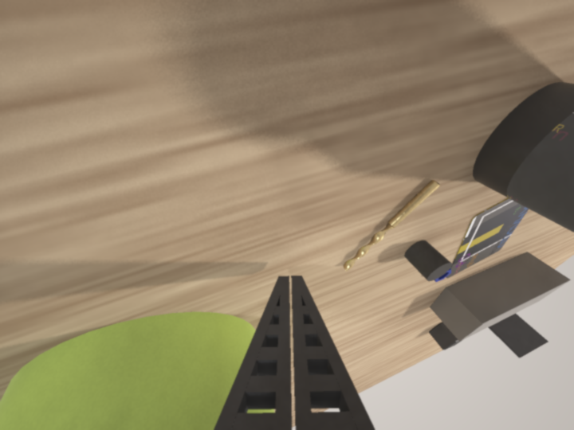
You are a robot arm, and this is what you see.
What's the 3D distance the card at 487,233 to the block at 496,294? Give it in millimetres. -> 90
Please determine how far apart the cap at 427,260 and the spot at 517,177 are. Give it in millimetres. -> 53
Which has the larger distance to the camera, the cap at 427,260 or the card at 487,233? -> card
checking depth order, the spot at 192,255 or the block at 496,294 nearer the camera? -> spot at 192,255
the depth at the spot at 517,177? Give it in millimetres. -> 82
